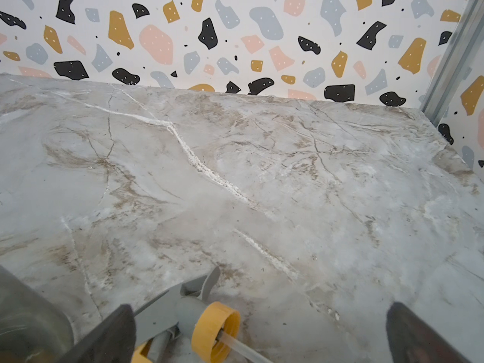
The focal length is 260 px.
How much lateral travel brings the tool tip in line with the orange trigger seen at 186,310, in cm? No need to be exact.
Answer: About 5 cm to the left, I think.
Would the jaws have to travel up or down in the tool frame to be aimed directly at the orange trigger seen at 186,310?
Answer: Move the gripper down.
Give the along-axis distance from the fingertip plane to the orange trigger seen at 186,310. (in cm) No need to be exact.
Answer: About 5 cm.
